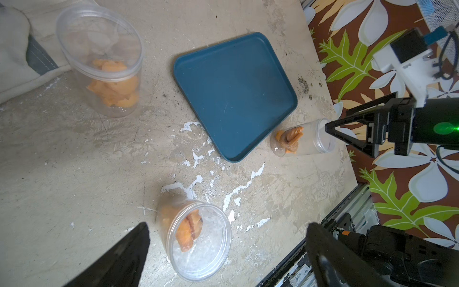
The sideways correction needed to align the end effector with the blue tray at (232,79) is 0.8 centimetres to the right.
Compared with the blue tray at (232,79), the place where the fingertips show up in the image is lower.
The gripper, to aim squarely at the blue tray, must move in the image up.
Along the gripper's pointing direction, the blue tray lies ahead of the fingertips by 32.6 centimetres.
